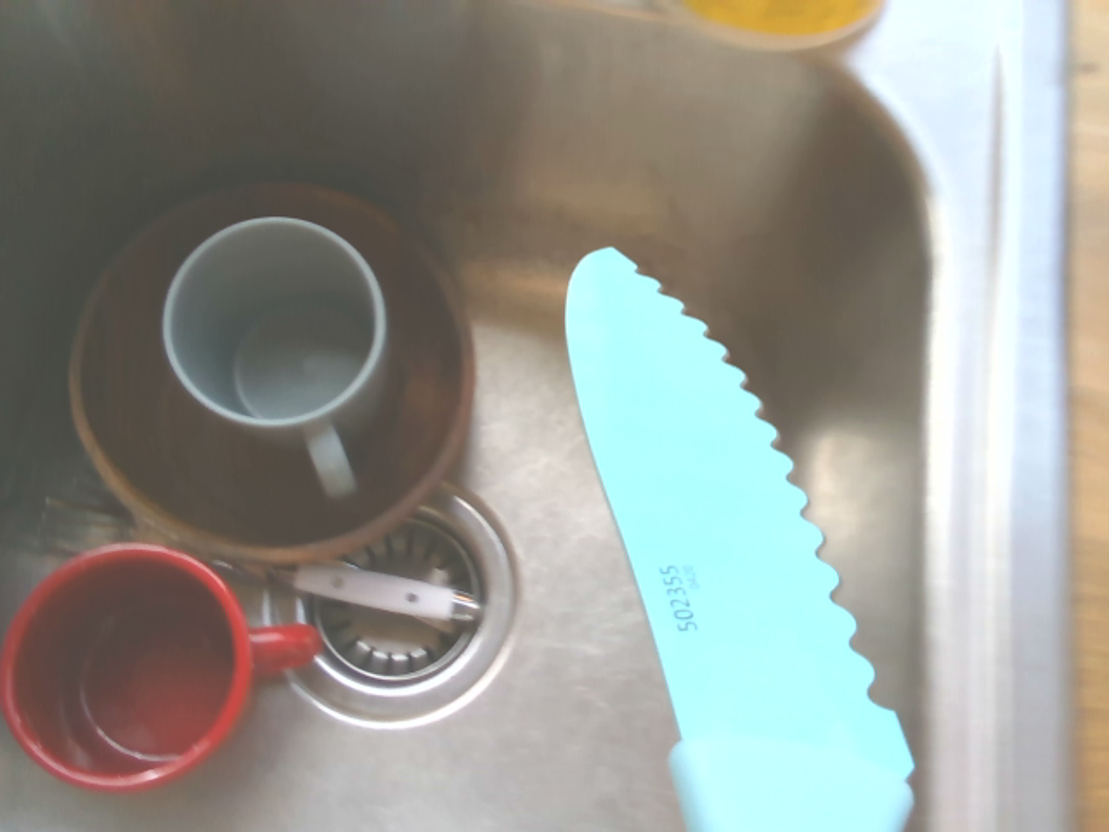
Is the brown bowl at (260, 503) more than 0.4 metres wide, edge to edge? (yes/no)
No.
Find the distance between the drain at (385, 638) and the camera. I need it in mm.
505 millimetres.
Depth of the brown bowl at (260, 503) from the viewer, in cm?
47.8 centimetres.
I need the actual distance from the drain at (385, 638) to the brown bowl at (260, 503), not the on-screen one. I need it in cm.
8.9 centimetres.
